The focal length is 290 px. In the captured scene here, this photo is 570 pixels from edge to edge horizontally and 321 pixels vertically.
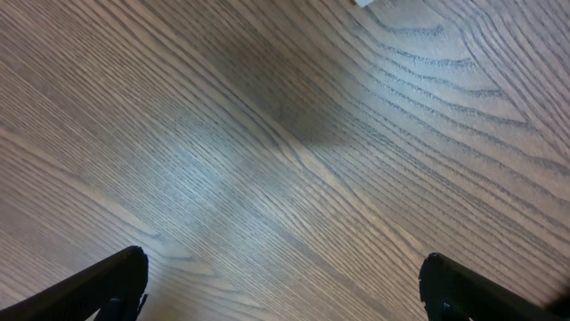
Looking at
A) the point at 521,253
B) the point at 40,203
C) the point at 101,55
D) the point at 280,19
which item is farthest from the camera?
the point at 40,203

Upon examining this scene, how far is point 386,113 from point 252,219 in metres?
0.143

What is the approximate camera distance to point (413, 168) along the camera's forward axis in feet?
0.738

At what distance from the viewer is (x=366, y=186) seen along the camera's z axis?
0.771 feet

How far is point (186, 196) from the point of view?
257mm

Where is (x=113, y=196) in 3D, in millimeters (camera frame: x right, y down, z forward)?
(-159, 33, 265)

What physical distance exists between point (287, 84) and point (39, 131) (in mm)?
218

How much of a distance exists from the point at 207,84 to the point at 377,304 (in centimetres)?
25.8

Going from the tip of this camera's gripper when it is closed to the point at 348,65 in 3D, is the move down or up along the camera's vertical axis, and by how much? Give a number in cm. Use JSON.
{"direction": "up", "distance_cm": 10.0}

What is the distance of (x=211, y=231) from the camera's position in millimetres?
270

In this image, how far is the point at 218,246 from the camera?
10.85 inches

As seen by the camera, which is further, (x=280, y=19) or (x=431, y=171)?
(x=431, y=171)

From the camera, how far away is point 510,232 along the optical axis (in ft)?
0.782

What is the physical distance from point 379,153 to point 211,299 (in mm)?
230

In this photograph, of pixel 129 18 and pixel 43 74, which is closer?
pixel 129 18

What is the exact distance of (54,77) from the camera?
225mm

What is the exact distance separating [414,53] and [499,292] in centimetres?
16.7

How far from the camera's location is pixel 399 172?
8.95 inches

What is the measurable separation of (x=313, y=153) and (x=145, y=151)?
0.141 m

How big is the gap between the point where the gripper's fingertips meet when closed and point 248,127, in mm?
146

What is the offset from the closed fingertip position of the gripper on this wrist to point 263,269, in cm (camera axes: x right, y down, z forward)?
(-2.1, 7.2, 18.7)

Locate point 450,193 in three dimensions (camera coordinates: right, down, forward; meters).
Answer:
(0.131, 0.026, 0.230)

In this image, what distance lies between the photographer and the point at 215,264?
0.285 metres

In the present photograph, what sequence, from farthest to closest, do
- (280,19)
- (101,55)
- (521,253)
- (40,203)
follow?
(40,203)
(521,253)
(101,55)
(280,19)

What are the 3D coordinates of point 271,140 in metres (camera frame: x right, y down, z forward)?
(-0.012, -0.016, 0.228)

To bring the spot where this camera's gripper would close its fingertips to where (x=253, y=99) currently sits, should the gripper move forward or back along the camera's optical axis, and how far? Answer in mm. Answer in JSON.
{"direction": "forward", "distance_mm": 121}

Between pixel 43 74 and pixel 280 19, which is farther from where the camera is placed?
pixel 43 74
